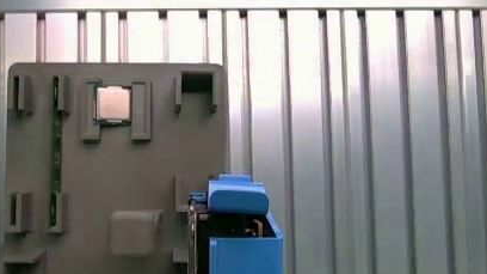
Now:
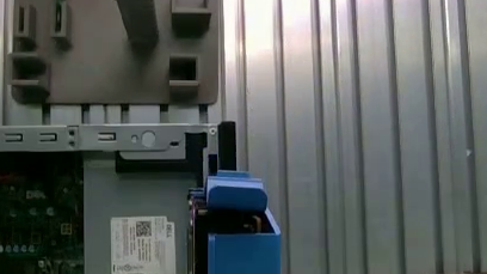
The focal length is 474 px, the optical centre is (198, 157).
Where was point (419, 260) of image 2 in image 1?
out of view
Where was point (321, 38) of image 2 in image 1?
[334, 217]
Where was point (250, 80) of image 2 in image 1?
hidden
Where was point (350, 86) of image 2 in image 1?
[363, 269]
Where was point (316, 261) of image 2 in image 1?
out of view
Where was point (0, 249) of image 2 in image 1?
out of view
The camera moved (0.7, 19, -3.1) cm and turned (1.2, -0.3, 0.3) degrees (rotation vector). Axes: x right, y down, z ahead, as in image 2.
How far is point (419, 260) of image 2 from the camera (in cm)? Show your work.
Match in image 1: out of view, so can't triangulate
Estimated depth ≈ 47.7 cm
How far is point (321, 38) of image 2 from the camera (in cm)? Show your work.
Match in image 1: (334, 217)
Lens distortion: small
Without the rotation = (334, 217) rotated by (-1.2, 0.3, -0.3) degrees = (337, 226)
Parallax in y = 226 - 38 = 188 px
Pixels from centre = 226 - 157 = 69 px
Depth = (focal length · move down - pixels from centre · move ahead) / parallax = (474 · 19 - 69 · (-3.1)) / 188 = (9006 - (-213.9)) / 188 = 9219.9 / 188 = 49.0 cm
